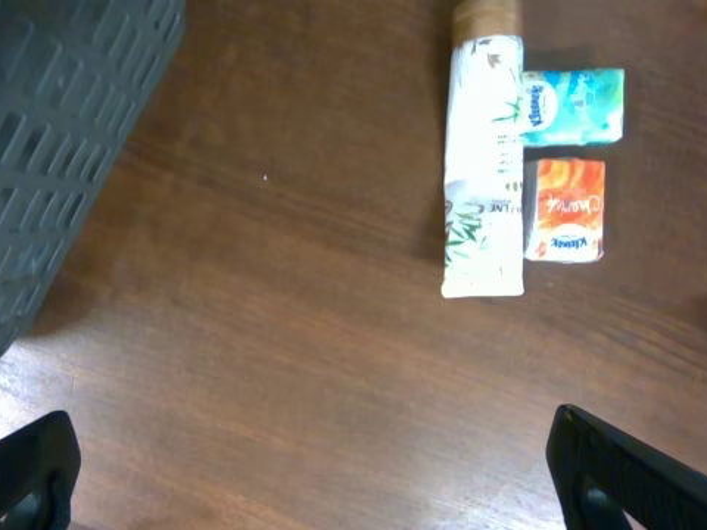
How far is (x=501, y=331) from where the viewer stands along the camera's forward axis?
1.281ft

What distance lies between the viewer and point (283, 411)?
38.1 cm

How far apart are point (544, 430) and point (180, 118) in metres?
0.383

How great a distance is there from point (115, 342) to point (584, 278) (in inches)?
14.84

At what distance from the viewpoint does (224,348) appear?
1.232ft

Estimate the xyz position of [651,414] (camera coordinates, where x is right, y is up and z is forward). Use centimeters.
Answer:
(24.0, -12.1, 40.2)

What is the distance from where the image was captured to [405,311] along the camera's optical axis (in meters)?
0.384

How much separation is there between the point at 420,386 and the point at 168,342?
20.5 centimetres

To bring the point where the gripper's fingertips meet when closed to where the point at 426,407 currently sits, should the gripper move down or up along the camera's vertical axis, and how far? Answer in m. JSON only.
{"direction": "down", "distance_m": 0.080}

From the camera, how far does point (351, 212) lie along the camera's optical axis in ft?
1.238

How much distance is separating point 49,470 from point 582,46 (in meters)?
0.434

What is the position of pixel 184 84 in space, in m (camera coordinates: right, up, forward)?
(-0.132, 0.141, 0.364)

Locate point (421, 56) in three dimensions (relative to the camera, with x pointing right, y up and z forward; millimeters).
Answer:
(53, 162, 376)

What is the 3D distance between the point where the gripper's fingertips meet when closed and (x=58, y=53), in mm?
223

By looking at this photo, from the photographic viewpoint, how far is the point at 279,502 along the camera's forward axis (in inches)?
15.14

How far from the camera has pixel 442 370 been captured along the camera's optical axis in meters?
0.389

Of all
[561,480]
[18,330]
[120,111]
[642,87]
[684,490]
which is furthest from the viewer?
[642,87]

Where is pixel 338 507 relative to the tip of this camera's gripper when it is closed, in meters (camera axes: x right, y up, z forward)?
(-0.005, -0.164, 0.293)

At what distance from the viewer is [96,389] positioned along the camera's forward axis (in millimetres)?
370

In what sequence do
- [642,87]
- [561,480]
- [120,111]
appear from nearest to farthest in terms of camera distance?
[561,480] < [120,111] < [642,87]

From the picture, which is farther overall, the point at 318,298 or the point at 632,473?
the point at 318,298

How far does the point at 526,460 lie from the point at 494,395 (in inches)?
2.38

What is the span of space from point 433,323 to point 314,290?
9.8cm

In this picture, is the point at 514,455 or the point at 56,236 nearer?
the point at 56,236

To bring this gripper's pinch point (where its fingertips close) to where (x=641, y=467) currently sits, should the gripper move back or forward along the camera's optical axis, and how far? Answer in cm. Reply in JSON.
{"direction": "back", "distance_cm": 2.1}

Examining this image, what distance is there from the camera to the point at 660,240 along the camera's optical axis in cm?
39.6

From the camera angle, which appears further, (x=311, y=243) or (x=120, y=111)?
(x=311, y=243)
